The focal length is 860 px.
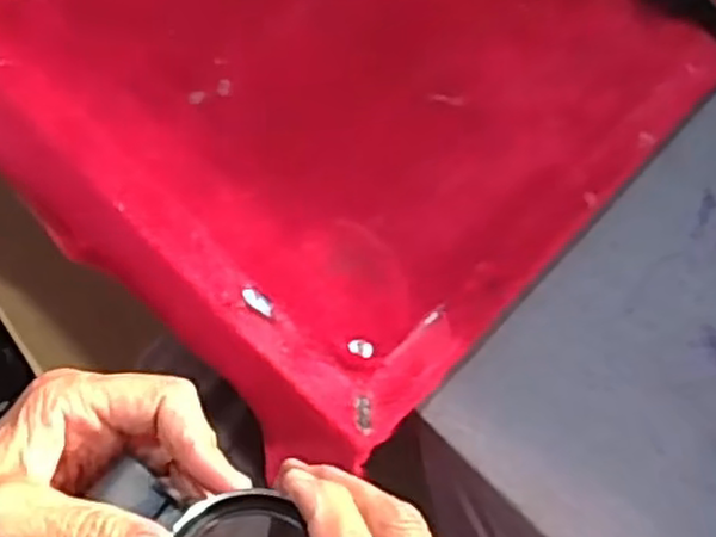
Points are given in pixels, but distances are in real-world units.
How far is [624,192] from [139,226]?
0.764 ft

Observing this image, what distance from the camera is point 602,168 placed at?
426 millimetres

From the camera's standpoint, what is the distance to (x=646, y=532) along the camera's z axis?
383mm

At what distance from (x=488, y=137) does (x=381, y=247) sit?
0.271 feet

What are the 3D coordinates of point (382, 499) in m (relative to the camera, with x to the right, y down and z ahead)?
(0.007, 0.078, 0.296)

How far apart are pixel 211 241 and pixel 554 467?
178mm

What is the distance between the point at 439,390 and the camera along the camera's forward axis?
386 mm

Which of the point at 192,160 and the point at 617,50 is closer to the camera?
the point at 192,160

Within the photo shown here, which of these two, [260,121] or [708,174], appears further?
[708,174]

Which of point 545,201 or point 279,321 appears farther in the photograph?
point 545,201

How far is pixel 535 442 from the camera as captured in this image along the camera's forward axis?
0.389 m

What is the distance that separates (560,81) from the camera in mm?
445

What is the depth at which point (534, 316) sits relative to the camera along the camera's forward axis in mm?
407

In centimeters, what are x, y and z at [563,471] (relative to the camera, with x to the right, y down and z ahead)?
(8.8, 8.8, 38.7)

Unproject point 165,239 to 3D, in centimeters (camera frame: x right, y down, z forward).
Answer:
(-8.4, -1.3, 36.7)

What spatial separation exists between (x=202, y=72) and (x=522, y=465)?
0.758ft

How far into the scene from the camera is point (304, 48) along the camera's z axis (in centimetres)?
42.0

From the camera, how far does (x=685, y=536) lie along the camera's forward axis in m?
0.386

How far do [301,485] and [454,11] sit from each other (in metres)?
0.263

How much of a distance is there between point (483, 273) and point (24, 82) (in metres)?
0.227

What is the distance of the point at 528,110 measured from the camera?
435 millimetres
